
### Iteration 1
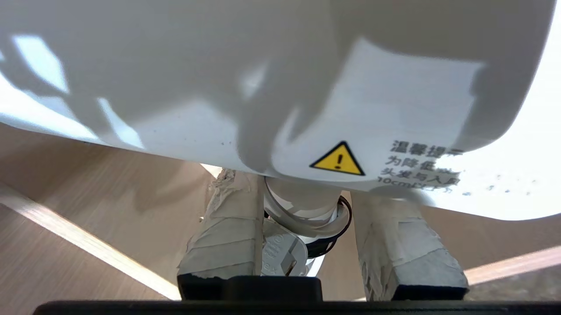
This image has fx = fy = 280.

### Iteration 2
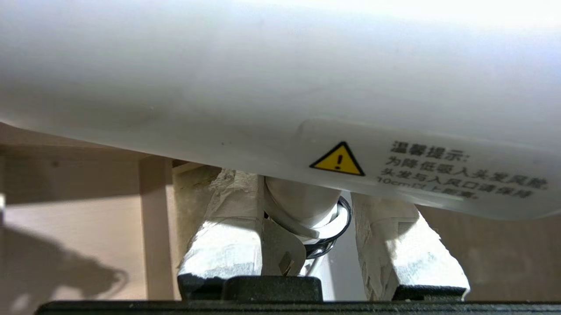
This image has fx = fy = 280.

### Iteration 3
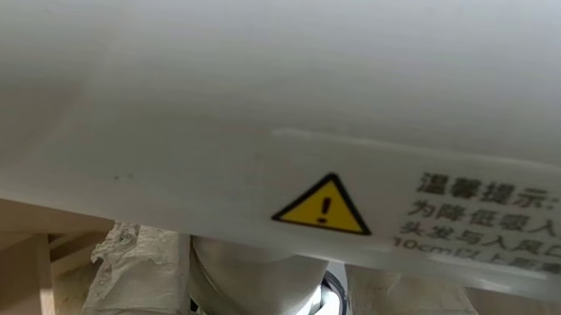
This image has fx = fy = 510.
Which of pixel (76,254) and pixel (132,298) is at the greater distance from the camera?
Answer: pixel (76,254)
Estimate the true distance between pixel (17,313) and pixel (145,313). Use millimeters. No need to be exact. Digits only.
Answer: 640
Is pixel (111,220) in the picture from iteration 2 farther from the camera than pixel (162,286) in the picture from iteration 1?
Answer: Yes
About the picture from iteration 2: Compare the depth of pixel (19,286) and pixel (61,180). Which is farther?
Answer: pixel (61,180)
